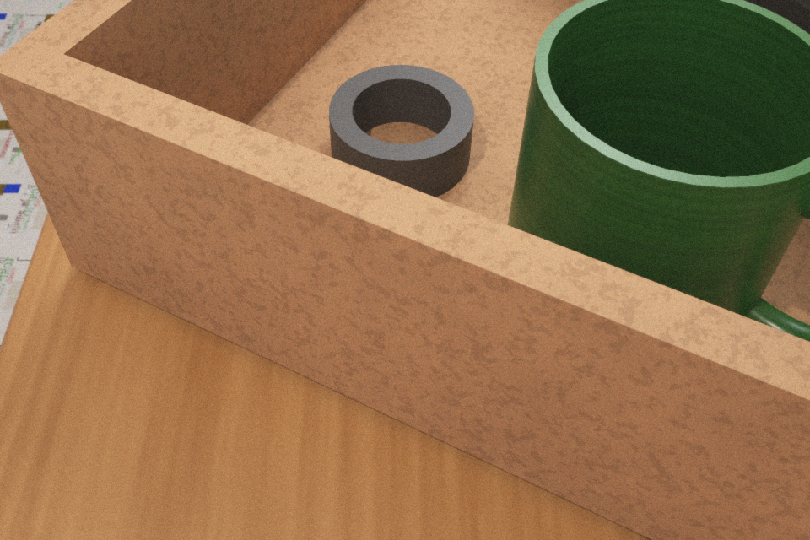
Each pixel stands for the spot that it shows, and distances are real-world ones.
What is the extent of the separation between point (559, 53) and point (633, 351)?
0.087 meters

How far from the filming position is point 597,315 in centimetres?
16.7

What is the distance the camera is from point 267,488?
0.742 feet

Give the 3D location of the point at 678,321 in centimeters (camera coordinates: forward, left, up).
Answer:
(16.6, -5.2, -1.0)

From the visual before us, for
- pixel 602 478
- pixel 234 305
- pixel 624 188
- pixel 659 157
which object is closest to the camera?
pixel 624 188

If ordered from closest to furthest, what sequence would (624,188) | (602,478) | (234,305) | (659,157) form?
(624,188)
(602,478)
(234,305)
(659,157)

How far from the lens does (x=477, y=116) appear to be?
1.019 feet

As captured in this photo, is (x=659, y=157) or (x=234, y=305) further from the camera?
(x=659, y=157)

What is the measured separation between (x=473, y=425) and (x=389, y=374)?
0.025 meters

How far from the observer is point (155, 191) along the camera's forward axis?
0.699 feet

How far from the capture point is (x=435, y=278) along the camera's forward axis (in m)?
0.183

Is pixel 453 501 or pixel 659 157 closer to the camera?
pixel 453 501

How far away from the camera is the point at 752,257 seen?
201mm

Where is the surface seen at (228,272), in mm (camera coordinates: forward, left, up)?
(224, 45, -1)

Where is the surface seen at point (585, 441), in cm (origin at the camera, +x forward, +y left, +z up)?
(20.0, -4.1, -3.9)

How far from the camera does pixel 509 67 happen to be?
329mm

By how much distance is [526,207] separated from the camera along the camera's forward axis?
0.222 m

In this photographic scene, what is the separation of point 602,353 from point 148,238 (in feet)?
0.407

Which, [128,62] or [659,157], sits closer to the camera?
[128,62]

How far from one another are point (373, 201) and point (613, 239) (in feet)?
0.185

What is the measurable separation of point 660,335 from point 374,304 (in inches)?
2.62

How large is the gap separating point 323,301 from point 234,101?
11.0 cm

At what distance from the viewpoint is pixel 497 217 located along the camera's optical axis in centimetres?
28.0
